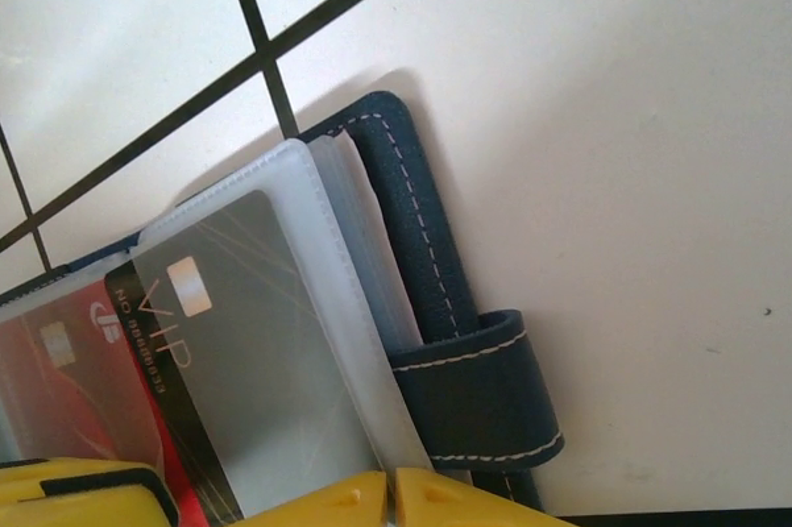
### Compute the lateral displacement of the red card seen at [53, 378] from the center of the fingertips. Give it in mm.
Left by 89 mm.

